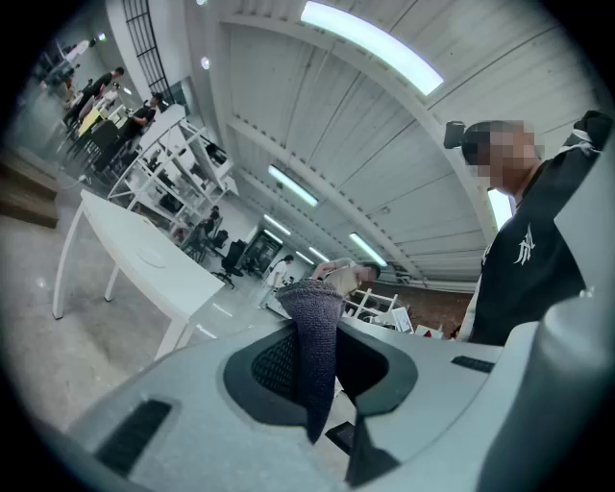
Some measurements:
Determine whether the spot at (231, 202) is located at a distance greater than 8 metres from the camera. no
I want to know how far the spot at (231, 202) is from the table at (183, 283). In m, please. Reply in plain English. Around 6.16 metres.
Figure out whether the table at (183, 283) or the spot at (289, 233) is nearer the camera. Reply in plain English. The table at (183, 283), by the look of it.
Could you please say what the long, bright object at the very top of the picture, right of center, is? It is a ceiling light that is switched on.
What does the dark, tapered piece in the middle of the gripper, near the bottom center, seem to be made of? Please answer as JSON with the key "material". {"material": "woven or knitted fabric"}
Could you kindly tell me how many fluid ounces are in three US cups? There are 24 US fluid ounces in three US cups.
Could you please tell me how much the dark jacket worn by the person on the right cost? I'm afraid the photo doesn't show what the jacket cost, so I can't tell.
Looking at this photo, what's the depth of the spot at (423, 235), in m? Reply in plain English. 2.49 metres.
